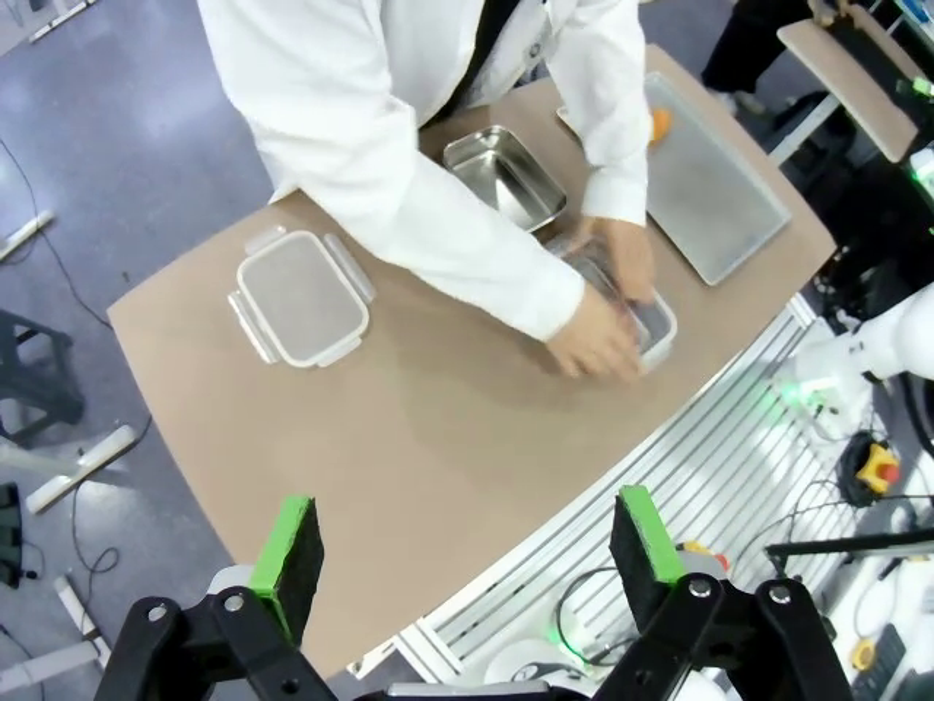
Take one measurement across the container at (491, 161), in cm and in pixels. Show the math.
Actual size ≈ 18.6 cm
Edge pixels: (465, 137), (553, 218)
Apparent size = √((553 - 465)² + (218 - 137)²) = 120 px
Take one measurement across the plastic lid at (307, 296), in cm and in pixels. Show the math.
Actual size ≈ 13.6 cm
Edge pixels: (261, 329), (343, 273)
Apparent size = √((343 - 261)² + (329 - 273)²) = 99 px
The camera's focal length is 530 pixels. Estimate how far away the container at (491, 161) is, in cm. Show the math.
Depth = focal length × actual size / apparent size = 530 × 18.6 / 120 = 82.2 cm
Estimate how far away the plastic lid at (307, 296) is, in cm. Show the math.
Depth = focal length × actual size / apparent size = 530 × 13.6 / 99 = 72.8 cm
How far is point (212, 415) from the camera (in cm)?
63.6
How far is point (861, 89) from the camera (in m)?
1.356
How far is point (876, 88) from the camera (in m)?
1.395
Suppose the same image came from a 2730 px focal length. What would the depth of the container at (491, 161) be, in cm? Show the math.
Depth = focal length × actual size / apparent size = 2730 × 18.6 / 120 = 423.2 cm
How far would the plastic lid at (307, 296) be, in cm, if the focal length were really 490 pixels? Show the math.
Depth = focal length × actual size / apparent size = 490 × 13.6 / 99 = 67.3 cm
